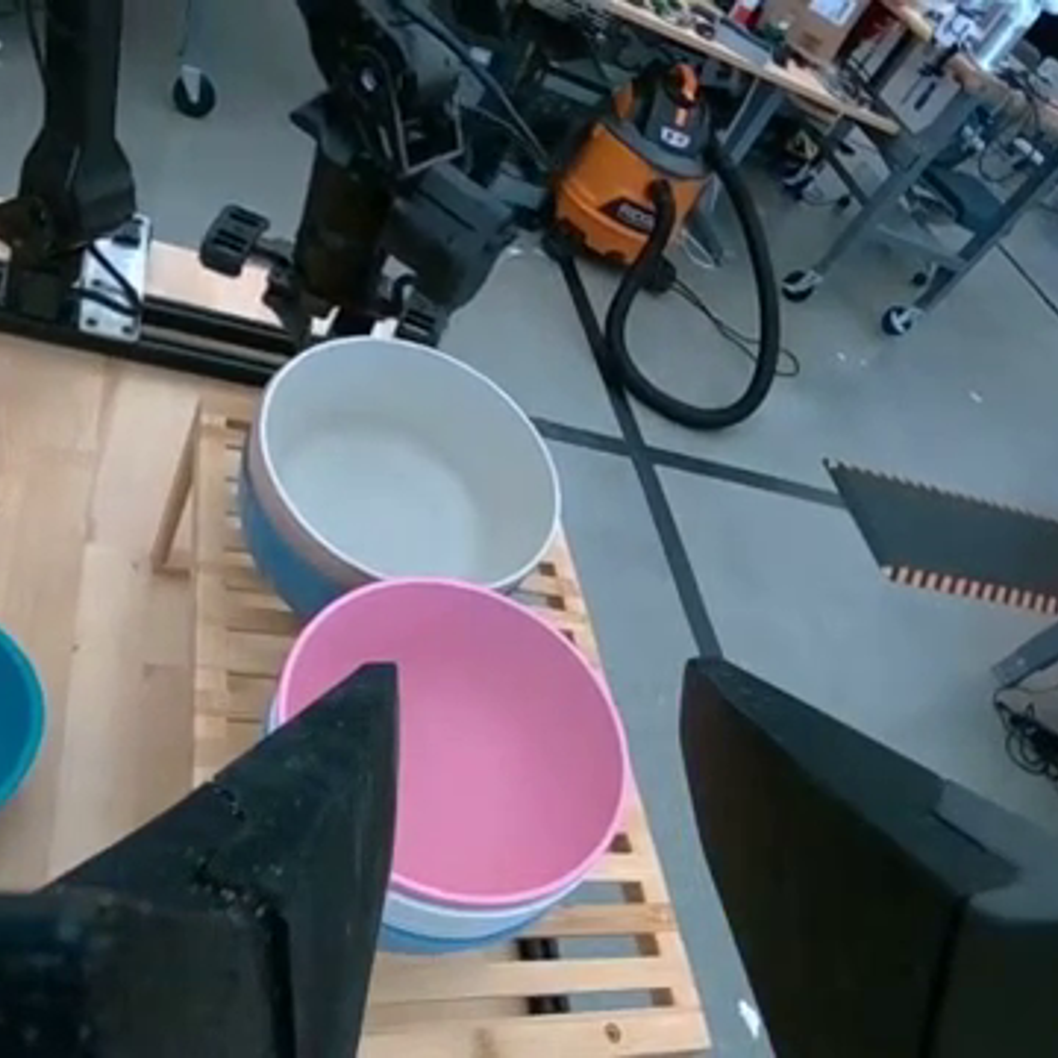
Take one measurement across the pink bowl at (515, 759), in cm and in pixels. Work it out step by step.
True size ~ 14.5 cm
Edges: (368, 587), (565, 883)
Size in pixels = sqrt((565 - 368)**2 + (883 - 587)**2) = 356 px
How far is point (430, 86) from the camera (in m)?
0.536
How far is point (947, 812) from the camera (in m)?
0.068
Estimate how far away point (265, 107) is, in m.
2.992
